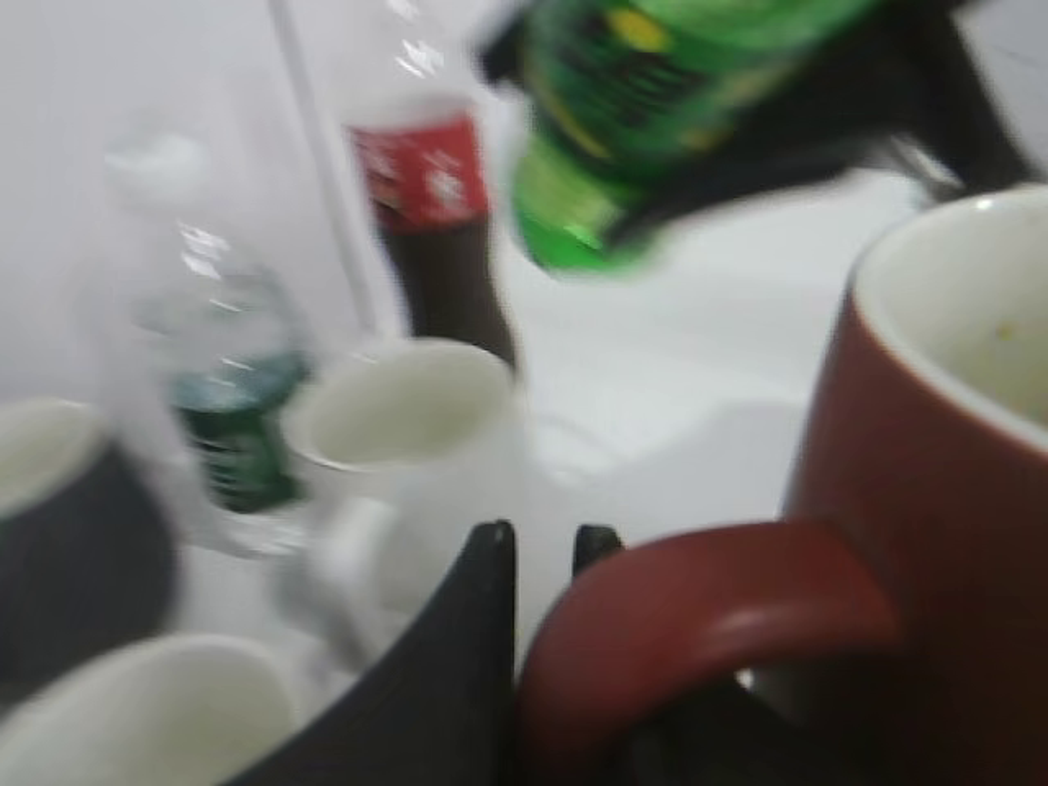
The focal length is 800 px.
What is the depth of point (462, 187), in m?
0.364
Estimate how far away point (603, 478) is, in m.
0.370
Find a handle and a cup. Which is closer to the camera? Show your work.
Handle: pixel (672, 614), depth ≈ 6.9 cm
Cup: pixel (172, 711), depth ≈ 20.9 cm
Compare the depths: 6.9 < 20.9
Answer: handle
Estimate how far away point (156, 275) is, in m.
0.313
